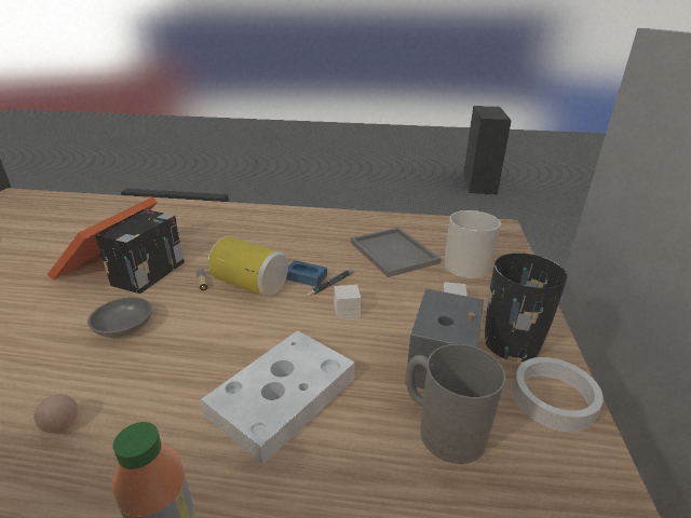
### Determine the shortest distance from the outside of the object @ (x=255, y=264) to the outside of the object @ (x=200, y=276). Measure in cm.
1.3 cm

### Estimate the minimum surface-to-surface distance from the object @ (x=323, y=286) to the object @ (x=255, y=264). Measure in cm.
4.6 cm

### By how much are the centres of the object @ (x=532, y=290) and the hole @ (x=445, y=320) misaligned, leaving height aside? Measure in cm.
12.3 cm

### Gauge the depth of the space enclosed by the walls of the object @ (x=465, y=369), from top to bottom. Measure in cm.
9.4 cm

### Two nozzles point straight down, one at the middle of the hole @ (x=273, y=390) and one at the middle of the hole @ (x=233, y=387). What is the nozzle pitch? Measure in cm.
4.6 cm

